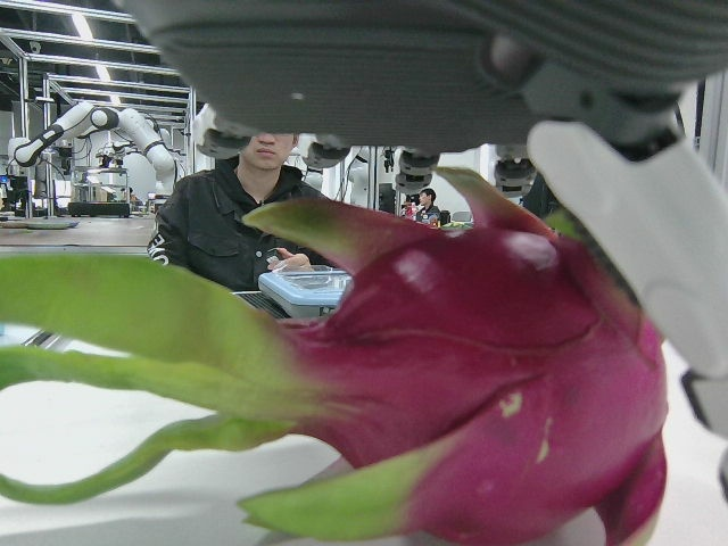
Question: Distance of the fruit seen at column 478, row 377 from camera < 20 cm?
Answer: yes

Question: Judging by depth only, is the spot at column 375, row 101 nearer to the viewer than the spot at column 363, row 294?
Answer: yes

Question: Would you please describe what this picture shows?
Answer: The picture shows a close-up of a pink dragon fruit with green-tipped scales beneath a robotic hand, with a person in a dark jacket, a light blue container and a white robot arm in the workspace behind it.

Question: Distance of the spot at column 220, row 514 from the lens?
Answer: 18.5 cm

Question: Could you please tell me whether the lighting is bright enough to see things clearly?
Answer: Yes, the scene is brightly lit, and things can be seen clearly.

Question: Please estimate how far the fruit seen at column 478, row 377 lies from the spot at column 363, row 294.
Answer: 3.4 cm

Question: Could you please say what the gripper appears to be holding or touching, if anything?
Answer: The gripper's fingers are around or right up against a dragon fruit, though it's hard to tell whether it is firmly held.

